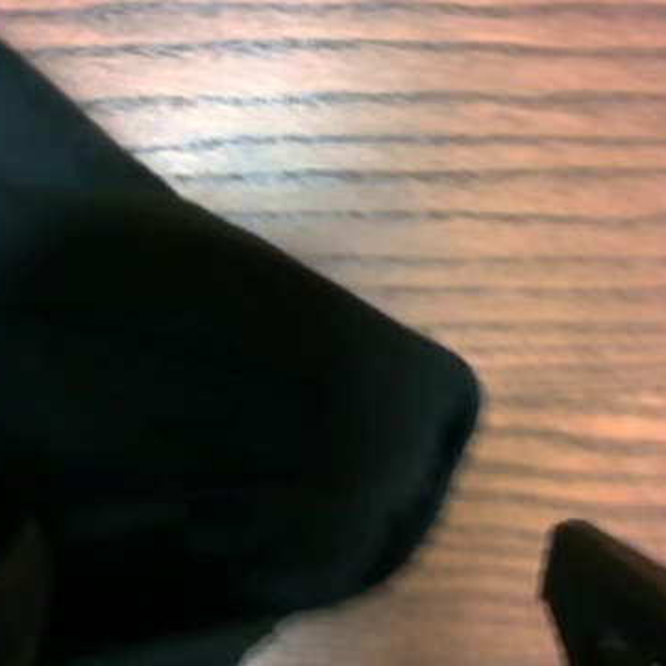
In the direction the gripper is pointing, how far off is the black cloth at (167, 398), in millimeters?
Approx. 45 millimeters.

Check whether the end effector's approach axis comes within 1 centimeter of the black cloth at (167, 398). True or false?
False

